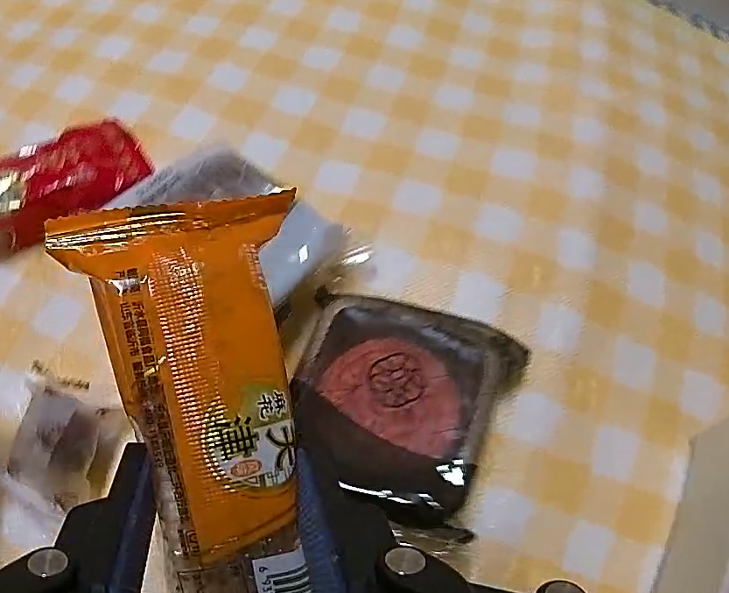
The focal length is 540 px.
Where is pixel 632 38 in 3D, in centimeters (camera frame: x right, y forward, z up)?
(18.9, 29.9, 16.7)

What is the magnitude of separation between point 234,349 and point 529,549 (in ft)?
0.427

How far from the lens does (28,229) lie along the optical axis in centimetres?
19.4

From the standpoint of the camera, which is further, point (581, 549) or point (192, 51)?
point (192, 51)

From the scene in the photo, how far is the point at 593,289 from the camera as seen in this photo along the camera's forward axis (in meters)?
0.215

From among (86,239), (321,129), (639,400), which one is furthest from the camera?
(321,129)

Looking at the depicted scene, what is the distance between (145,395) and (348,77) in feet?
0.703

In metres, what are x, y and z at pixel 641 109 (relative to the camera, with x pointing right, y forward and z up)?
(0.165, 0.267, 0.104)

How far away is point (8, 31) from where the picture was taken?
266mm

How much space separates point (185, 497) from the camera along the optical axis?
98mm

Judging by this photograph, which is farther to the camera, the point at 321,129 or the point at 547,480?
the point at 321,129

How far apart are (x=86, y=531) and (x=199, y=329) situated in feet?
0.149

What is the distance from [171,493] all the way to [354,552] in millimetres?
41

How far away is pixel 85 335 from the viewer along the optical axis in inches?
7.38

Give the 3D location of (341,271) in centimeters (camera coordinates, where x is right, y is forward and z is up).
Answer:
(-0.9, 21.2, 1.0)

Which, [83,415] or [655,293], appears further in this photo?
[655,293]

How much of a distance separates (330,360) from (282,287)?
0.031 metres

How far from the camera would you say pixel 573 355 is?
0.663 feet

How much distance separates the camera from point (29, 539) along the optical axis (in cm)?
14.8

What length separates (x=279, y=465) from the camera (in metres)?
0.108

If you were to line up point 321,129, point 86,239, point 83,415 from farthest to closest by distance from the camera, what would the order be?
point 321,129, point 83,415, point 86,239

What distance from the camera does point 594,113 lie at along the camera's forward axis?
0.862 ft
